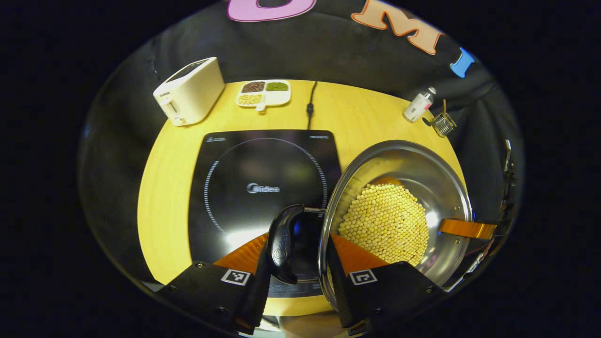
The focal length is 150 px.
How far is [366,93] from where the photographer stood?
1.479 feet

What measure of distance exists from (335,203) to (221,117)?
371mm

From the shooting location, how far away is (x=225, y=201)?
0.683 feet

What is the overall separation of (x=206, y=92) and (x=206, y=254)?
16.73 inches

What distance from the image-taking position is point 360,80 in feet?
1.36

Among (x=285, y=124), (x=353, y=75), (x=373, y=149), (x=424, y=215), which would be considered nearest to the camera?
(x=373, y=149)

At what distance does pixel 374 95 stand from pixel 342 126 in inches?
11.08

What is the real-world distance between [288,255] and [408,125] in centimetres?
56.5

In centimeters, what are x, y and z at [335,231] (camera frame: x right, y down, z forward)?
(4.0, 8.0, 16.1)

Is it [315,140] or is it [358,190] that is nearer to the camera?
[358,190]

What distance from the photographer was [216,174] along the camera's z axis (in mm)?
225

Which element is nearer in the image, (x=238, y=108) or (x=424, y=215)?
(x=424, y=215)

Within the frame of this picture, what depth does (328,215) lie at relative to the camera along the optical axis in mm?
119

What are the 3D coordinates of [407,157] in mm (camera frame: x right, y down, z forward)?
(144, -22, 165)

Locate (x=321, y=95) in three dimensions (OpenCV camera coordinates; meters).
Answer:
(0.064, -0.271, 0.409)

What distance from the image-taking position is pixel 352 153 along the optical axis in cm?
32.5

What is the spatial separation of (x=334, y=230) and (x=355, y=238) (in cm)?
3.2

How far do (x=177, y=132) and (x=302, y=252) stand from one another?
0.44 metres

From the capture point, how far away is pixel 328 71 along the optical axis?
1.280 ft

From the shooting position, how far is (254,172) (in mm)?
229

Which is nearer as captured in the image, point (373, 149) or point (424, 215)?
point (373, 149)

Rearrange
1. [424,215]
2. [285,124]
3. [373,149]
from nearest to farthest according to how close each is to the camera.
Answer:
1. [373,149]
2. [424,215]
3. [285,124]

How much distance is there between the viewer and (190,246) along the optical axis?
16.9 centimetres
